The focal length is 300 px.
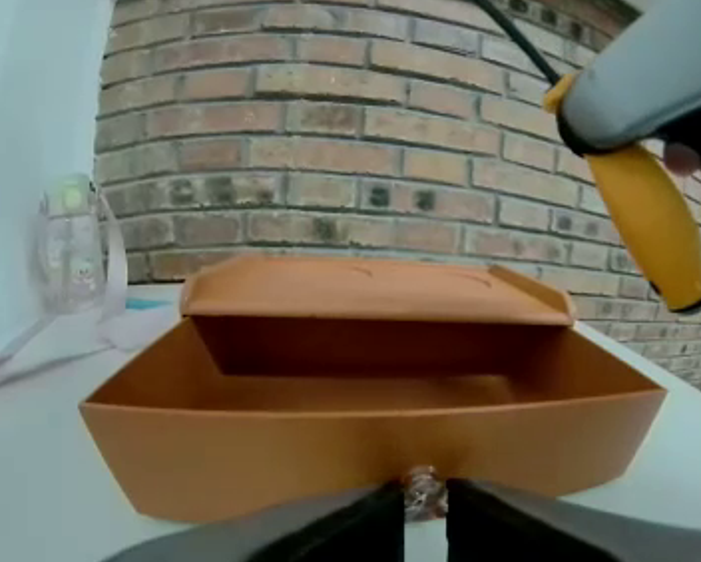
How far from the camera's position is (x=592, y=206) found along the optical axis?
500mm

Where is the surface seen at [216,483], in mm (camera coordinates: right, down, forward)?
(-60, 80, 107)

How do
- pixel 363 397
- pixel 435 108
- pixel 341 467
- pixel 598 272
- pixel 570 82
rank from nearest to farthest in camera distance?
pixel 570 82, pixel 341 467, pixel 363 397, pixel 435 108, pixel 598 272

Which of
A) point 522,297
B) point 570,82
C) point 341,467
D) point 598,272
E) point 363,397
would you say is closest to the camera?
point 570,82

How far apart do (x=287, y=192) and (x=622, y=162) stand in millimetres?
479

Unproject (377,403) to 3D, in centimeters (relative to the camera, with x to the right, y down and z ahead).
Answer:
(1.4, 7.4, 17.3)

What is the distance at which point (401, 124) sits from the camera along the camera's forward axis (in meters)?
0.480

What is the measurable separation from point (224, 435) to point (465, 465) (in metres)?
0.095

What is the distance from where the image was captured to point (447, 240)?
51.7cm

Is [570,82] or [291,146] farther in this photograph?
[291,146]

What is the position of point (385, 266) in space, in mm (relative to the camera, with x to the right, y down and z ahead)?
(31, -14, 276)

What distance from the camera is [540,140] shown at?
479mm

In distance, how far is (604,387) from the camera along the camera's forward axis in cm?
11.6

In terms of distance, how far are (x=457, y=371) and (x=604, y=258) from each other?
58.6 centimetres

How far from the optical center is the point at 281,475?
4.12 inches

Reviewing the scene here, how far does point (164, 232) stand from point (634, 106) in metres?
0.598

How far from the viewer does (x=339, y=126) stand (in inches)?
18.95

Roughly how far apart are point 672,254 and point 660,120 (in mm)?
42

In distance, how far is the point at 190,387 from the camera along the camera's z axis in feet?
0.547

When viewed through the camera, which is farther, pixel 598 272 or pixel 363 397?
pixel 598 272

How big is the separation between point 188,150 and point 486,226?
0.522 m

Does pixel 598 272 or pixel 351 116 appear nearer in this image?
pixel 351 116

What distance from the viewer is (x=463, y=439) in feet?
0.318
